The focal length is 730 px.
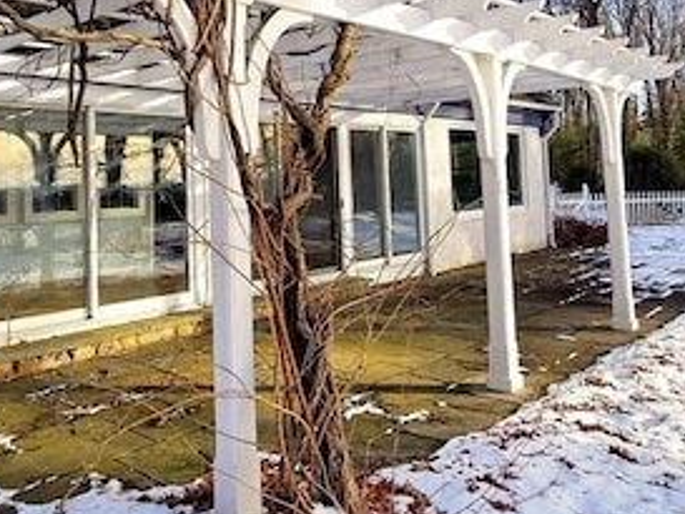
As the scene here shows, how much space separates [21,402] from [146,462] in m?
1.39

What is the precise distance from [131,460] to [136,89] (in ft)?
11.5

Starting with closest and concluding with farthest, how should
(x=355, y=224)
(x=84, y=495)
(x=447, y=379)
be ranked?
1. (x=84, y=495)
2. (x=447, y=379)
3. (x=355, y=224)

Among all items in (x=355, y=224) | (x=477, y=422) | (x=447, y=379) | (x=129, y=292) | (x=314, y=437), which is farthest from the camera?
(x=355, y=224)

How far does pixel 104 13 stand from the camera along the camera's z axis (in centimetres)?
314

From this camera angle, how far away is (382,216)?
31.3ft

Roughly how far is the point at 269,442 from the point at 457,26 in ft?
8.58

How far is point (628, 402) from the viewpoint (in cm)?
494

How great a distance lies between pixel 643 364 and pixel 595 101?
95.4 inches

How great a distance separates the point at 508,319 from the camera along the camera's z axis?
5001 mm

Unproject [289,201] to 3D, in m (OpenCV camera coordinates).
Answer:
(-0.22, -0.22, 2.80)

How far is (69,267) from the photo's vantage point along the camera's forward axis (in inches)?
237

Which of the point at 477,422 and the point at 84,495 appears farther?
the point at 477,422

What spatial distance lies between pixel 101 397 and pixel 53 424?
56 cm

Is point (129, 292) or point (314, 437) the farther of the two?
point (129, 292)

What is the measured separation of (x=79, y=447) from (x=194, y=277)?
3.25 meters

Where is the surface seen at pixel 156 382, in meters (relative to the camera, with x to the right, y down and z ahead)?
(-1.30, 0.84, 5.08)

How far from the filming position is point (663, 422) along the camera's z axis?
181 inches

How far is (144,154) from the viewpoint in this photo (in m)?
6.64

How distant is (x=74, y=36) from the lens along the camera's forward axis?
2.29m

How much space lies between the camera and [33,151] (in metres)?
5.70

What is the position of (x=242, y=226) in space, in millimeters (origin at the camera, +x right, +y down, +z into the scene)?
(-410, -129, 2870)

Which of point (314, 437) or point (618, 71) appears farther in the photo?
point (618, 71)
